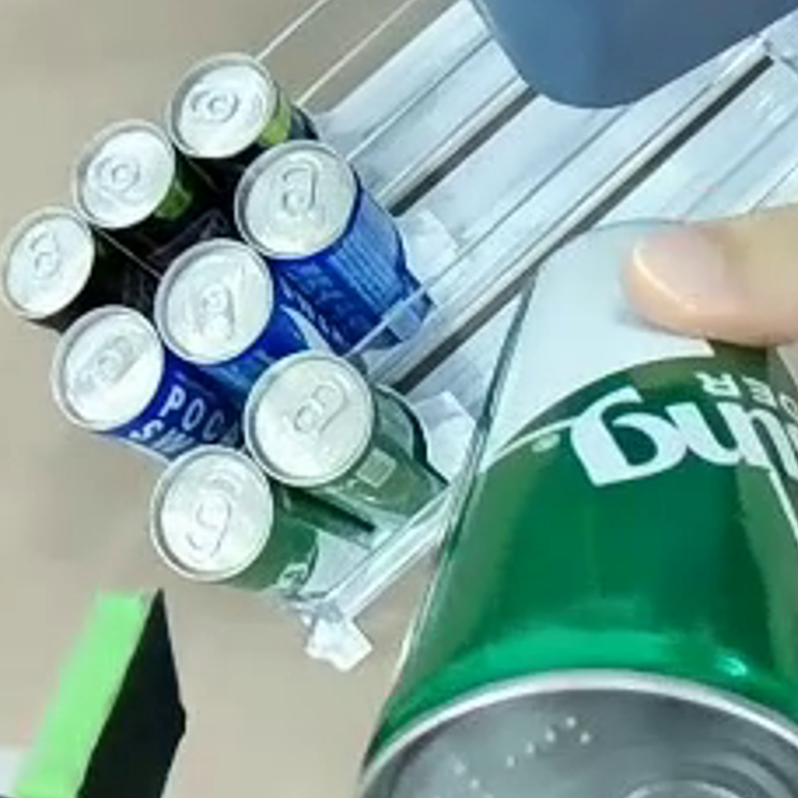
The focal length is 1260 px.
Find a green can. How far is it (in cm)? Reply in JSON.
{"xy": [334, 439], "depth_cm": 47.1}
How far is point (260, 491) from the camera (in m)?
0.468
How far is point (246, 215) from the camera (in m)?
0.512
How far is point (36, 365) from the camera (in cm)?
67.1
